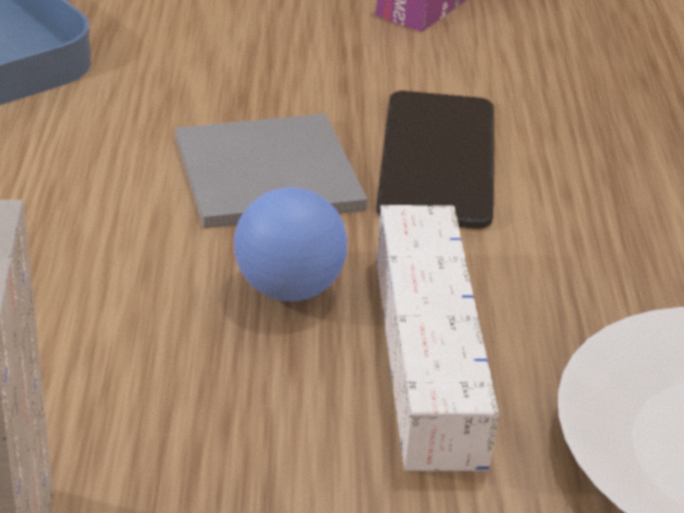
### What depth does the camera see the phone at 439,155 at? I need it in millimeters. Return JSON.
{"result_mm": 935}

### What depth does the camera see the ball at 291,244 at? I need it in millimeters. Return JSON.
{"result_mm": 769}

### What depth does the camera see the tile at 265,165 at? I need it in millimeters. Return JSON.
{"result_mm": 912}

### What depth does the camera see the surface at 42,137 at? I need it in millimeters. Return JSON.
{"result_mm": 940}

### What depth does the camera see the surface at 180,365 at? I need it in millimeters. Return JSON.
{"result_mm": 763}

